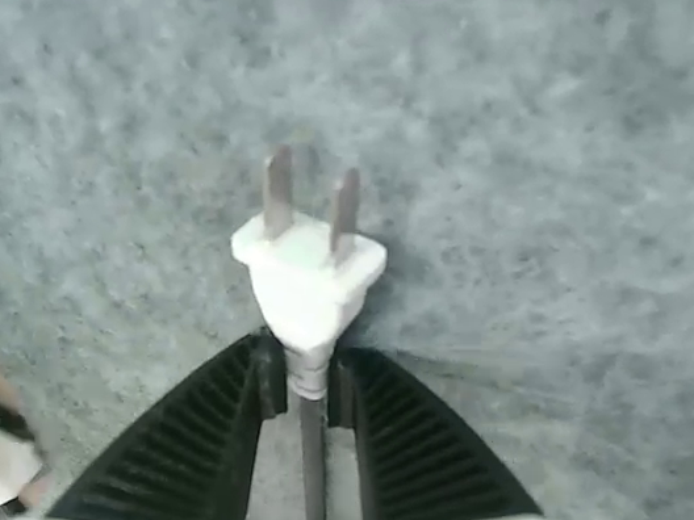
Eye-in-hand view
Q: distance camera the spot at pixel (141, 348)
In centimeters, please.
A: Around 14.1 centimeters.
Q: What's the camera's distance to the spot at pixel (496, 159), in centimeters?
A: Around 8.5 centimeters.
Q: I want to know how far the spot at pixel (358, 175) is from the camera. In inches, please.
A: Close to 3.7 inches.
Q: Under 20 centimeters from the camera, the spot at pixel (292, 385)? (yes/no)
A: yes
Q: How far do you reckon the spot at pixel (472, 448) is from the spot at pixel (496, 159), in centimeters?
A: About 4.4 centimeters, straight-line.
